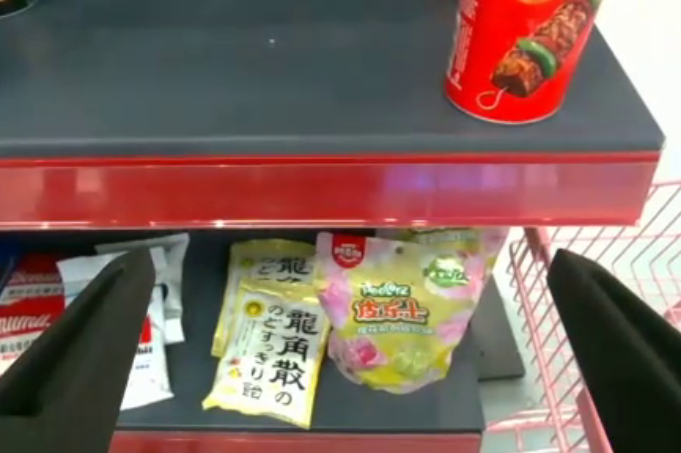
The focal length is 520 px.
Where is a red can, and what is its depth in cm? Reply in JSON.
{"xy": [519, 36], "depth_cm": 24.2}
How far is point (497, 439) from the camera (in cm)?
106.5
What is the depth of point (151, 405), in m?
0.632
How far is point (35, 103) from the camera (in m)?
0.310
